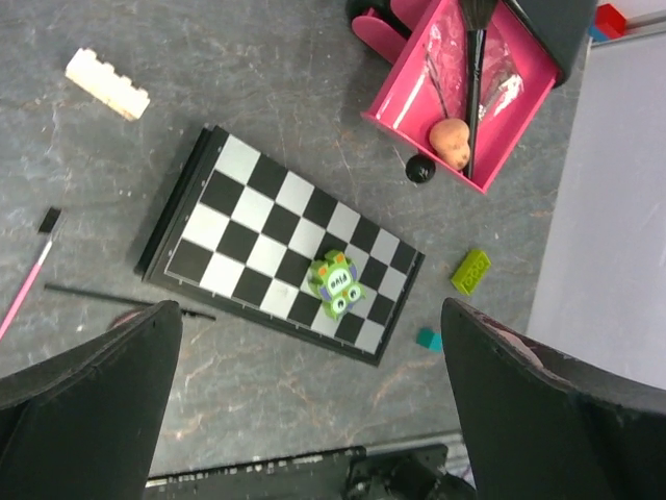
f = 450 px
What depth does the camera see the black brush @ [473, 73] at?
446 millimeters.
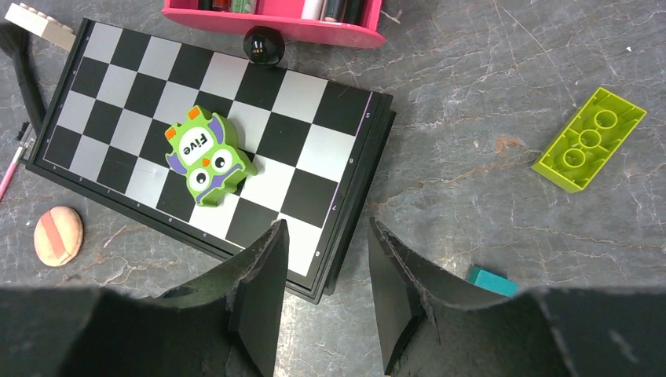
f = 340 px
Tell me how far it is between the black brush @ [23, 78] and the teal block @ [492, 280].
514 millimeters.
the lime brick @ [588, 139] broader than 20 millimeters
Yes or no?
Yes.
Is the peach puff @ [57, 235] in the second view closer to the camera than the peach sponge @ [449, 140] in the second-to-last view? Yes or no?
Yes.
